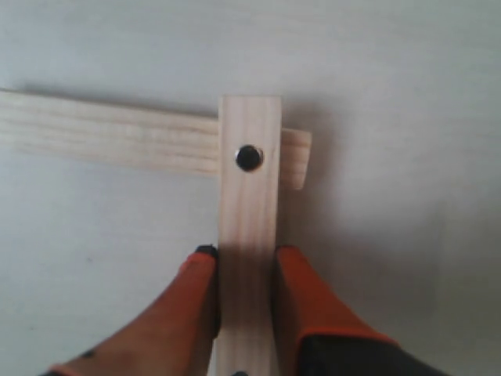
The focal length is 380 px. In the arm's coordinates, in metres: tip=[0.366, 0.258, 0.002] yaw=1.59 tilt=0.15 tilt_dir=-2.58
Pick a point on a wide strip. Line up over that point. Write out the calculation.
Wide strip: pixel (249, 204)
Where the gripper would land: (247, 274)
Error right in the picture ~ 0.000 m
Error up in the picture ~ 0.025 m
Picture right, in the arm's axes = (cos(yaw), sin(yaw)) = (cos(1.59), sin(1.59)) = (-0.019, 1.000)
Picture up, in the arm's axes = (-sin(yaw), cos(yaw)) = (-1.000, -0.019)
Move = error right * picture right + error up * picture up = 0.000 * (-0.019, 1.000) + 0.025 * (-1.000, -0.019) = (-0.025, 0.000) m
New position = tip + move = (0.366, 0.258) + (-0.025, 0.000) = (0.341, 0.258) m
Length of the move = sqrt((-0.025)**2 + 0.000**2) = 0.025 m
Lined up before moving (within 0.02 m)? 0.025 >= 0.02, so no
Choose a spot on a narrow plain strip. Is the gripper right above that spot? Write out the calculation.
Narrow plain strip: pixel (110, 133)
Where the gripper would land: (247, 274)
Error right in the picture ~ -0.045 m
Error up in the picture ~ 0.041 m
Picture right, in the arm's axes = (cos(yaw), sin(yaw)) = (cos(1.59), sin(1.59)) = (-0.019, 1.000)
Picture up, in the arm's axes = (-sin(yaw), cos(yaw)) = (-1.000, -0.019)
Move = error right * picture right + error up * picture up = -0.045 * (-0.019, 1.000) + 0.041 * (-1.000, -0.019) = (-0.040, -0.046) m
New position = tip + move = (0.366, 0.258) + (-0.040, -0.046) = (0.326, 0.212) m
Length of the move = sqrt((-0.040)**2 + (-0.046)**2) = 0.061 m
Lined up (within 0.02 m)? 0.061 >= 0.02, so no
